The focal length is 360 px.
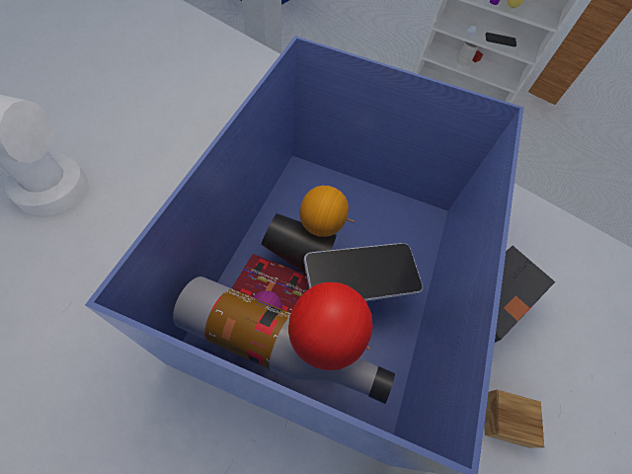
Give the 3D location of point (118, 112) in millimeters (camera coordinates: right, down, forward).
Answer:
(-371, -235, 675)

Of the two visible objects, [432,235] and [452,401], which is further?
[432,235]

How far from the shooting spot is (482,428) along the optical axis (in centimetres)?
24.8

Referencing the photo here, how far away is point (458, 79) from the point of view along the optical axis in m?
2.038

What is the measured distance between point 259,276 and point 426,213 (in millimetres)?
308

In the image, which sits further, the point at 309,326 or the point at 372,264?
the point at 372,264

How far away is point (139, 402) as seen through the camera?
0.433 meters

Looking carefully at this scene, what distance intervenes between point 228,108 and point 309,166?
214 mm

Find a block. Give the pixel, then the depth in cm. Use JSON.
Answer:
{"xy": [513, 419], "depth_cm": 42.7}

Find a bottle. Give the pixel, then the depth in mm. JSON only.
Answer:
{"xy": [265, 337], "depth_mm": 349}

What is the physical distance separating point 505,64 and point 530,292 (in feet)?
6.062

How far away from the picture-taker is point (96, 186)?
1.923 feet

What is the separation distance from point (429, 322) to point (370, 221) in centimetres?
19.3

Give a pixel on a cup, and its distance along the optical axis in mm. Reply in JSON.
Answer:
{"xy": [293, 241], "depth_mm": 459}

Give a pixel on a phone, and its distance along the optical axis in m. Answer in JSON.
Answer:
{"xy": [367, 270], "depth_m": 0.447}

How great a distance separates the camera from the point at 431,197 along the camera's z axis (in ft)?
1.984

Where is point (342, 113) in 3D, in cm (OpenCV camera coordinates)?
(3.9, -18.5, 53.4)

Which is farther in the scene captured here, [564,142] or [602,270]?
[564,142]

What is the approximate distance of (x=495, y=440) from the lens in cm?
44.4

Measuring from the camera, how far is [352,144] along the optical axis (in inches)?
22.70

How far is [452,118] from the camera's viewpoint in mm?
473
